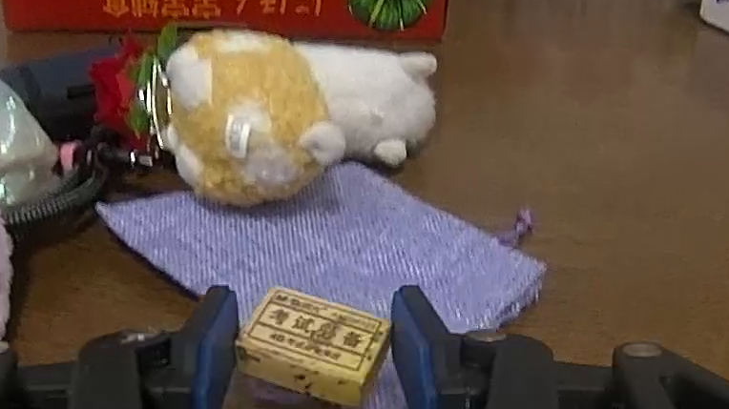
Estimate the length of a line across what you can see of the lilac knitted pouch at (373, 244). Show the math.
True span: about 15.4 cm
Edges: (107, 225), (523, 255)
Span in pixels = sqrt((523 - 107)^2 + (255 - 225)^2) = 417 px
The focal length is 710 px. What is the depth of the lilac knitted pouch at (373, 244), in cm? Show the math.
Depth = focal length * true span / span in pixels = 710 * 15.4 / 417 = 26.2 cm
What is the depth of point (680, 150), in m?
0.34
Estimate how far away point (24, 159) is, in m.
0.25
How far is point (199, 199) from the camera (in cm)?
27.2
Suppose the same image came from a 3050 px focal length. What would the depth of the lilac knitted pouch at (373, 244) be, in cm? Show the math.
Depth = focal length * true span / span in pixels = 3050 * 15.4 / 417 = 112.6 cm
